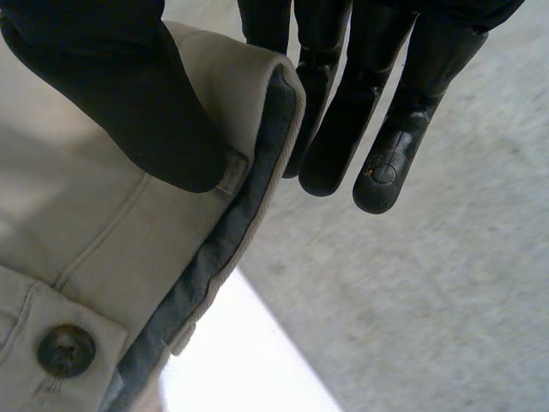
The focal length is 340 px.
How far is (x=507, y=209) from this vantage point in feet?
2.00

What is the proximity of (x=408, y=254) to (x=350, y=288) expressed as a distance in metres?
0.13

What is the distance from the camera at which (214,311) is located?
56.5 cm

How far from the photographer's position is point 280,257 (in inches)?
28.18

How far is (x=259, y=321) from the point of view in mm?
649

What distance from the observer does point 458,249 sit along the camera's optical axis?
627 millimetres

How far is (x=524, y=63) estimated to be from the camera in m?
0.61

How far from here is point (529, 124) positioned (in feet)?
1.98

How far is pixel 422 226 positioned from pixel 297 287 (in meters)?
0.28

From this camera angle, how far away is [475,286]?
61.8cm

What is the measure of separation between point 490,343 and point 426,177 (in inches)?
12.72

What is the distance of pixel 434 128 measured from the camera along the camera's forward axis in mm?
646

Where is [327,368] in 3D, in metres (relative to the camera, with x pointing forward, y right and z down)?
(0.681, 0.113, 0.335)

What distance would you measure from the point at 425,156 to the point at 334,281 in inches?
11.93

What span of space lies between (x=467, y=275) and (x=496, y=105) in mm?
319

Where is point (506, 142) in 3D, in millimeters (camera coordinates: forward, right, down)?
(613, 430, -110)

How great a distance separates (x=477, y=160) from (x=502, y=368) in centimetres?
37.8

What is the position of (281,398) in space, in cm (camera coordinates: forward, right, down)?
(55.8, 1.7, 32.5)
